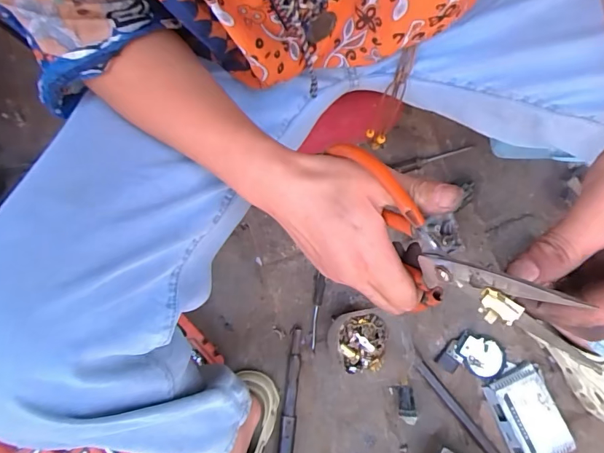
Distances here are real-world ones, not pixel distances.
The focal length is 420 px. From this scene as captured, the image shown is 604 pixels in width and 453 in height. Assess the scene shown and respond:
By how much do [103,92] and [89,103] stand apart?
0.037 m

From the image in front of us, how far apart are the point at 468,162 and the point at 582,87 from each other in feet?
1.335

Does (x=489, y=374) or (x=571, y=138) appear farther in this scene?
(x=489, y=374)

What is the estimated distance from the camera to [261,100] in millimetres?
407

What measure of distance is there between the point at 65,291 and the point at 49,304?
1.1 centimetres

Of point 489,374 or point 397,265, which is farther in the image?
point 489,374

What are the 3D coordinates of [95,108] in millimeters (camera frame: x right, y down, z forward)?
(-169, -96, 348)

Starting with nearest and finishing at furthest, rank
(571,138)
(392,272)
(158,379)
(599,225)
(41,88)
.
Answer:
(599,225) < (392,272) < (41,88) < (158,379) < (571,138)

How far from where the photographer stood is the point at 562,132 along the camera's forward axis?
0.395 metres

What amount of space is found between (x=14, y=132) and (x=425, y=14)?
0.755 metres

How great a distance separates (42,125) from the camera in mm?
776

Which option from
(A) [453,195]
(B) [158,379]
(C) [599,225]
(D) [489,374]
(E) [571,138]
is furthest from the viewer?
(D) [489,374]

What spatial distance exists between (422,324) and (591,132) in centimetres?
40.1

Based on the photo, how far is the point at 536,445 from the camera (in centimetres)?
63.7

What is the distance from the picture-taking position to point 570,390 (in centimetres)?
66.4

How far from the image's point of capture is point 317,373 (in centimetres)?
68.2

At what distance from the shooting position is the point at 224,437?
54.3cm

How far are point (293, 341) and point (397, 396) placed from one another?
7.26 inches

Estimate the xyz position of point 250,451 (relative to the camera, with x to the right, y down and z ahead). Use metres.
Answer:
(-0.073, 0.319, 0.602)

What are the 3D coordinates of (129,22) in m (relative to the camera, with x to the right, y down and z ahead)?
(-0.122, -0.145, 0.301)

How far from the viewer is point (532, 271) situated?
21.7 cm

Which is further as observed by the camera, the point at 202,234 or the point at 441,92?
the point at 441,92

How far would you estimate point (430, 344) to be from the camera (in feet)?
2.259
